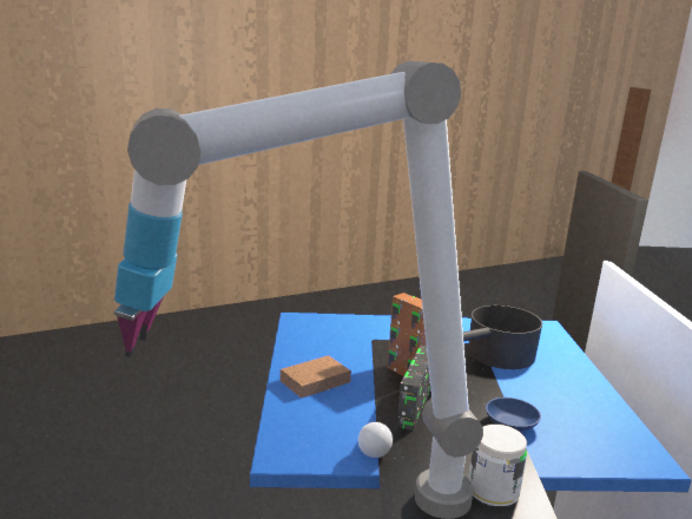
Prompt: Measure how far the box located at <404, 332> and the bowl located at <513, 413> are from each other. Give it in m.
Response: 0.29 meters

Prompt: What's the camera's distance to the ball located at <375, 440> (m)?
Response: 1.07 meters

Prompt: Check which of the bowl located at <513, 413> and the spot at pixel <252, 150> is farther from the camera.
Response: the bowl located at <513, 413>

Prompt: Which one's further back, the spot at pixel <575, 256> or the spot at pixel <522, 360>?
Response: the spot at pixel <575, 256>

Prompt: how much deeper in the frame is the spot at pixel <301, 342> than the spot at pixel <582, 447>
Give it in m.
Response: 0.38 meters

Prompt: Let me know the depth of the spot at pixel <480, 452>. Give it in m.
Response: 0.98 meters

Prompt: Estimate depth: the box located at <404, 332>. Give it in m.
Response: 1.36 meters

